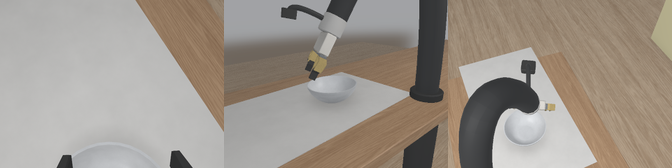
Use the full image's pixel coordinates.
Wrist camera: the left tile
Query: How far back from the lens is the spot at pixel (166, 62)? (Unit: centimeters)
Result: The spot at pixel (166, 62) sits about 24.1 cm away.
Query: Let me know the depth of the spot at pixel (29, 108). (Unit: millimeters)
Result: It's roughly 230 mm from the lens.
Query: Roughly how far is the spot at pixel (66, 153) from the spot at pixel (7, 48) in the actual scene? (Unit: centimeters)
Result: The distance is about 20.1 cm.
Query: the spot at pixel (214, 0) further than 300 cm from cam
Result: no
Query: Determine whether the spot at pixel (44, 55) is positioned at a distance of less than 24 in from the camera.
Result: yes
